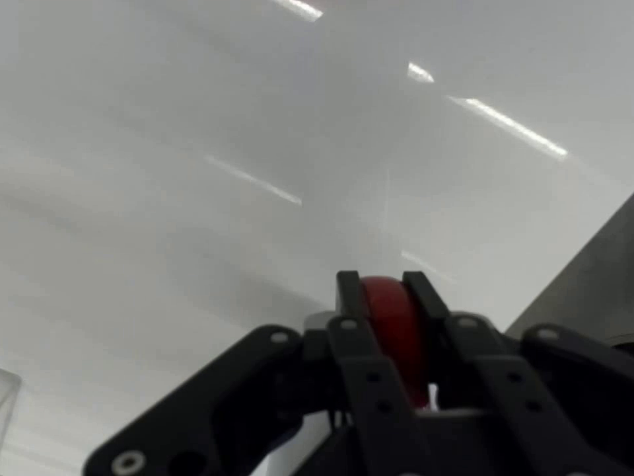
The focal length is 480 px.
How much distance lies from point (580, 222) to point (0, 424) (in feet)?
1.281

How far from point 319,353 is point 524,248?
17.6 centimetres

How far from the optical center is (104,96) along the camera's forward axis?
22.6 cm

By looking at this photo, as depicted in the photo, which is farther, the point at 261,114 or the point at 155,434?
the point at 261,114

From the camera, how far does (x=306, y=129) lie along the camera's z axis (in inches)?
9.10

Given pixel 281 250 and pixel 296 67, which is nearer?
pixel 296 67

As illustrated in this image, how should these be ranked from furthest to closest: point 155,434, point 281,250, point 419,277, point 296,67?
point 281,250 → point 296,67 → point 419,277 → point 155,434

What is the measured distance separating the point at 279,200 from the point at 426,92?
3.47 inches

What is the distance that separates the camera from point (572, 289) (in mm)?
470

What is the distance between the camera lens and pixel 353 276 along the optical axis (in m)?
0.161

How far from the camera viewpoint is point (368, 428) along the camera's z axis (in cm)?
8.2

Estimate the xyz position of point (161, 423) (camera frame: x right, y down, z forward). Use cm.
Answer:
(-2.9, 3.5, 8.9)

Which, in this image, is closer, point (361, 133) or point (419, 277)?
point (419, 277)

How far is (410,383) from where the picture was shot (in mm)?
135

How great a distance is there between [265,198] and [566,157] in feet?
0.481

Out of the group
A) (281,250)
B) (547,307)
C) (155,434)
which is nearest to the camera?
(155,434)

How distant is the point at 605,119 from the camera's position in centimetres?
22.5

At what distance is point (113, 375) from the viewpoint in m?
0.311

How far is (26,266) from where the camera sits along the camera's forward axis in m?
0.277

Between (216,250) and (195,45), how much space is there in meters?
0.107

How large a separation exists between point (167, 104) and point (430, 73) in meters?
0.121

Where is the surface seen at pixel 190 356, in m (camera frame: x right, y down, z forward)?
(-0.080, 0.075, 0.302)

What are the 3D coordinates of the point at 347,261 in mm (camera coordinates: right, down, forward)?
(17, 13, 267)
